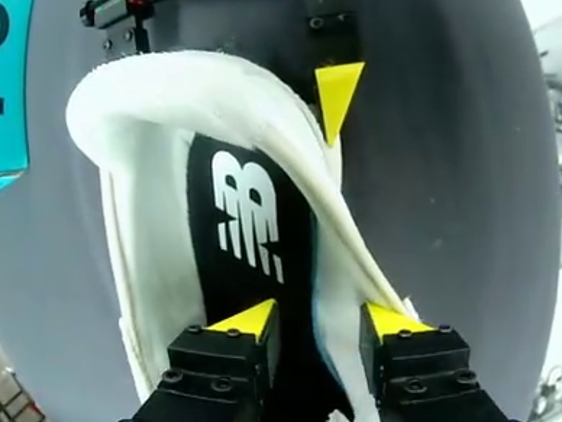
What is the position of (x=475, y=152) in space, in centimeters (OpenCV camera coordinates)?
(11.1, -3.2, 14.7)

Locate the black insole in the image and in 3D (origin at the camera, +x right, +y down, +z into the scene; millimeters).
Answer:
(244,224), at (-16, 6, 136)

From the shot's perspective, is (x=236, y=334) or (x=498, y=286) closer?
(x=236, y=334)

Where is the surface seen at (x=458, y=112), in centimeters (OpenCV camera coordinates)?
(9.9, -5.5, 14.4)

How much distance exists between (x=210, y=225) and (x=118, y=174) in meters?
0.055

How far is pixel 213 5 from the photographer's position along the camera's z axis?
152mm

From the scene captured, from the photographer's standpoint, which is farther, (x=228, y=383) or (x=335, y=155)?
(x=335, y=155)

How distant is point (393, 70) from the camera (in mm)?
146

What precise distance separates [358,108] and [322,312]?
10.5 cm

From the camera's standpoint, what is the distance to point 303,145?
87 millimetres

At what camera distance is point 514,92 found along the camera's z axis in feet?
0.442

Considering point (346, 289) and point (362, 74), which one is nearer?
point (346, 289)

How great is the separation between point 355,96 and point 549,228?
0.160 m

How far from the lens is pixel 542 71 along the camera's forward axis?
0.416 ft

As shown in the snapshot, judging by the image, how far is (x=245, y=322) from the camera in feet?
0.336

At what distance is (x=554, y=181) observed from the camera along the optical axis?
0.141 meters

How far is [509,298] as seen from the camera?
16.2 cm

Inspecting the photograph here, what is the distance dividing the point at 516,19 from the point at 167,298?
24.9 centimetres
